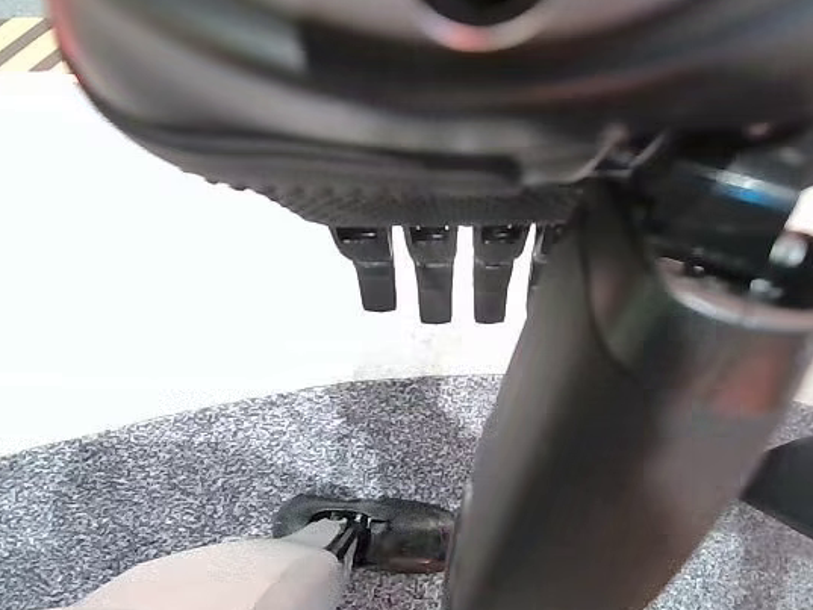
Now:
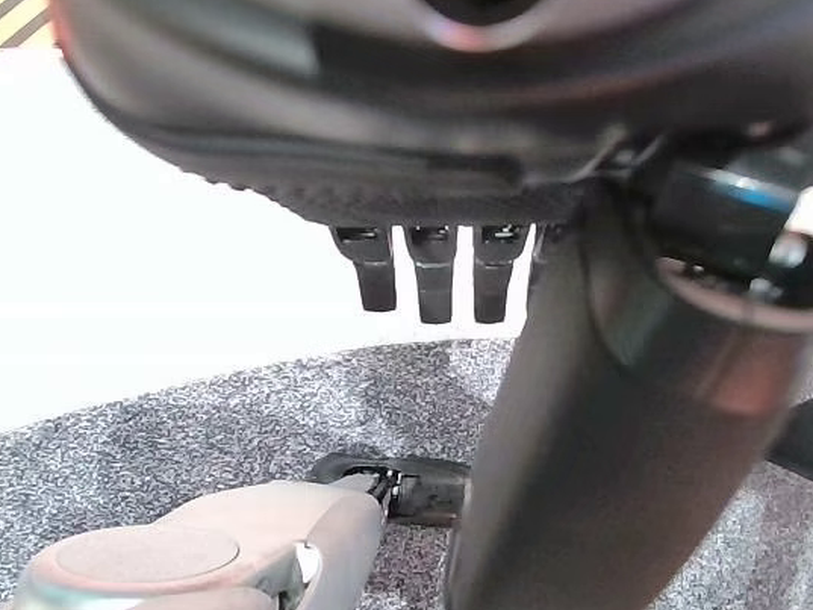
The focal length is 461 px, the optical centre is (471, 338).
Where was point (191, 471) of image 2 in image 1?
[151, 513]
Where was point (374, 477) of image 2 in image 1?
[341, 523]
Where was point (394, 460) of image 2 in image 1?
[365, 503]
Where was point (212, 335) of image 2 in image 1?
[179, 369]
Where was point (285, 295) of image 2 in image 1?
[257, 329]
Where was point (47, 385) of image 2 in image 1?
[4, 420]
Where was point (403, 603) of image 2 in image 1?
out of view
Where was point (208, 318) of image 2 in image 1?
[175, 352]
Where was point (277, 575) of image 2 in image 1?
out of view
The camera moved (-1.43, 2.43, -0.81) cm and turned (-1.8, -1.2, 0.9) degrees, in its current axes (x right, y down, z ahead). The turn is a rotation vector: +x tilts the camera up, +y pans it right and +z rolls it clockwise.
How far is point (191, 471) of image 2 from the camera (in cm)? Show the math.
In image 1: (151, 513)
Lens distortion: small
Without the rotation = (151, 513) rotated by (1.8, 1.2, -0.9) degrees = (171, 499)
Disparity in y = 499 - 471 = 28 px
Pixels from centre = 499 - 338 = 161 px
Depth = (focal length * move down - pixels from centre * move ahead) / disparity = (461 * 2.43 - 161 * (-0.81)) / 28 = (1120.23 - (-130.41)) / 28 = 1250.64 / 28 = 44.7 cm
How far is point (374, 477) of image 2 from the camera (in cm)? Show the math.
In image 1: (341, 523)
Lens distortion: small
Without the rotation = (341, 523) rotated by (1.8, 1.2, -0.9) degrees = (356, 507)
Disparity in y = 507 - 477 = 30 px
Pixels from centre = 507 - 338 = 169 px
Depth = (focal length * move down - pixels from centre * move ahead) / disparity = (461 * 2.43 - 169 * (-0.81)) / 30 = (1120.23 - (-136.89)) / 30 = 1257.12 / 30 = 41.9 cm
